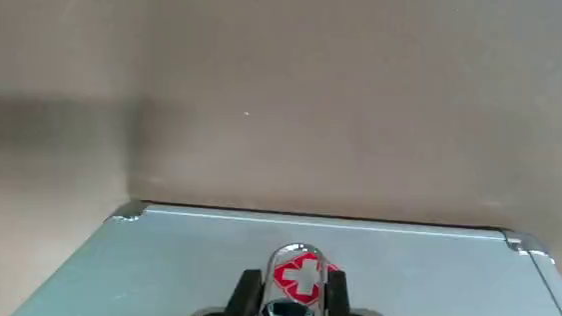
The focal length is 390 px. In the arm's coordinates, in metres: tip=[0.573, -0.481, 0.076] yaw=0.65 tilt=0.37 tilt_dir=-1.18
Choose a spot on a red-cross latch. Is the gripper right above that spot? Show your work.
Red-cross latch: pixel (297, 279)
Spot straight below the gripper: (296, 285)
Offset right in the picture ≈ -0.001 m
Offset up in the picture ≈ -0.001 m
Picture right, in the arm's axes = (cos(yaw), sin(yaw)) = (cos(0.65), sin(0.65)) = (0.796, 0.605)
Picture up, in the arm's axes = (-sin(yaw), cos(yaw)) = (-0.605, 0.796)
Move = offset right * picture right + offset up * picture up = -0.001 * (0.796, 0.605) + (-0.001) * (-0.605, 0.796) = (0.000, -0.001) m
Target = tip + move = (0.573, -0.481) + (0.000, -0.001) = (0.573, -0.482) m
Length of the move = sqrt(0.000^2 + (-0.001)^2) = 0.001 m
Lined up (within 0.02 m)? 0.001 < 0.02, so yes
